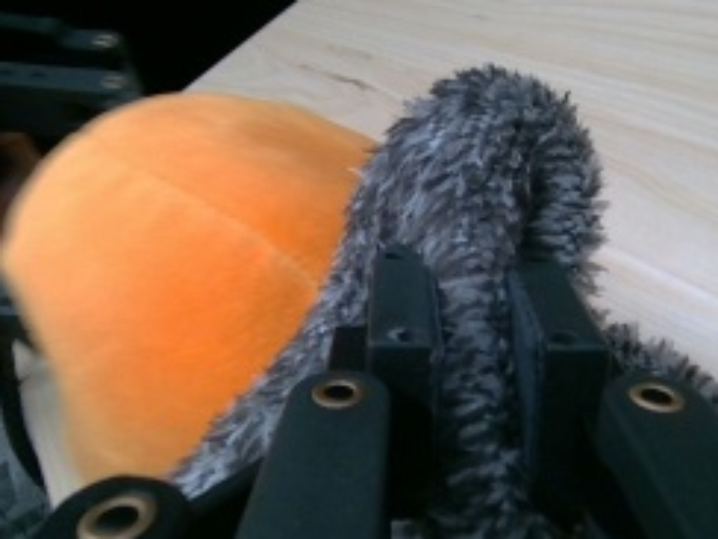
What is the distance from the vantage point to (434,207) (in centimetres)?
9.4

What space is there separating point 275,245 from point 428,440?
0.204 feet

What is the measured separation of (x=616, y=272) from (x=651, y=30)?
153mm

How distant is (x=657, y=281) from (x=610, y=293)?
0.016 m

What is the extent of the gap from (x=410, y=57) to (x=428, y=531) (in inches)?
14.20

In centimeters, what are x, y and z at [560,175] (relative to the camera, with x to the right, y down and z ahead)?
(3.3, -1.6, 10.4)

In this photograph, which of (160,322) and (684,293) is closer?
(160,322)

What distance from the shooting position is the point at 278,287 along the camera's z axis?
0.128 metres

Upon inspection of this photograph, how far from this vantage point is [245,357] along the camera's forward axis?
0.425 ft

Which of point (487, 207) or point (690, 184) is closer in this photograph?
point (487, 207)

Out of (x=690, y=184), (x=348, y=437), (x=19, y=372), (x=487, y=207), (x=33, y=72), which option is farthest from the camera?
(x=19, y=372)

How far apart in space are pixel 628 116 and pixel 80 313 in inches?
9.25

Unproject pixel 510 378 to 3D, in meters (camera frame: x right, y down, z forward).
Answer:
(0.020, 0.014, 0.083)

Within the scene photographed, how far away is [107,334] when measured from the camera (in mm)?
142

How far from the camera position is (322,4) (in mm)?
527

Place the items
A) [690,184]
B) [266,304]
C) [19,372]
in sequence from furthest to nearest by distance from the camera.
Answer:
[19,372] > [690,184] > [266,304]

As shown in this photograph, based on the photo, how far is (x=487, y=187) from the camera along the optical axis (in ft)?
0.310

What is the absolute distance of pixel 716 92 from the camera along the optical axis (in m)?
0.257

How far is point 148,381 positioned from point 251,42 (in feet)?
1.483

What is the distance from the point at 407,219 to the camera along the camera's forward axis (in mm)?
96

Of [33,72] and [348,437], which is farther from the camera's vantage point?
[33,72]

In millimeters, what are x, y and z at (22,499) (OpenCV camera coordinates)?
(-666, 454, 1323)

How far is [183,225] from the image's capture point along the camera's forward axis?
0.136 metres
